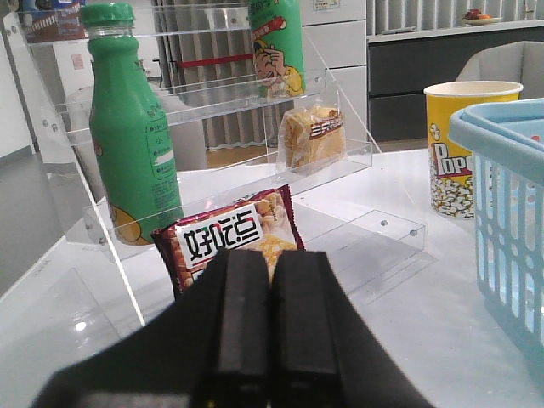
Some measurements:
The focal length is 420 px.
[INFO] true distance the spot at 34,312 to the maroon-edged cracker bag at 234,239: 0.273 meters
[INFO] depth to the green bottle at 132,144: 0.353 meters
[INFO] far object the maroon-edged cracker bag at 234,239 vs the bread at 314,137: The bread
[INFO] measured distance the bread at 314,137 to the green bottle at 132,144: 0.215 meters
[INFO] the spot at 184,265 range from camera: 0.349 meters
